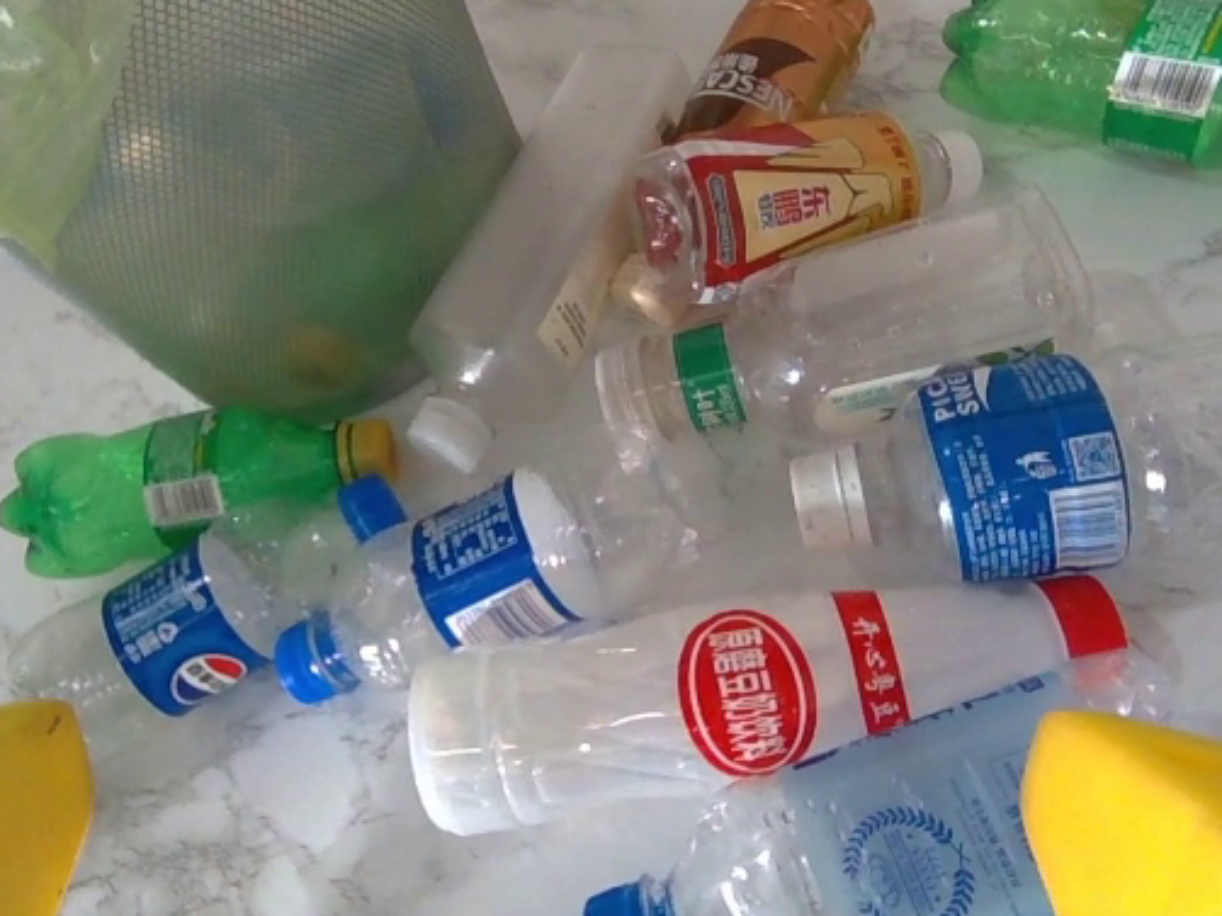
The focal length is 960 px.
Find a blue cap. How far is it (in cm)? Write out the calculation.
Position in the image: (317, 674)
Edge pixels: (294, 625), (327, 698)
Size in pixels = √((327 - 294)² + (698 - 625)²) = 80 px
Actual size ≈ 2.9 cm
Depth = focal length × actual size / size in pixels = 960 × 2.9 / 80 = 34.8 cm
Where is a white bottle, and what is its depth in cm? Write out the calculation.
Position in the image: (506, 326)
Edge pixels: (485, 219), (608, 283)
Size in pixels = √((608 - 485)² + (283 - 219)²) = 139 px
Actual size ≈ 5.8 cm
Depth = focal length × actual size / size in pixels = 960 × 5.8 / 139 = 40.1 cm
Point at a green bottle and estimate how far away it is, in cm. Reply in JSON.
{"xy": [1169, 66], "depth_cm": 32.6}
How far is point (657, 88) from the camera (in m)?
0.418
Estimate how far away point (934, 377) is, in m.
0.302
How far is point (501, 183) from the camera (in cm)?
41.4
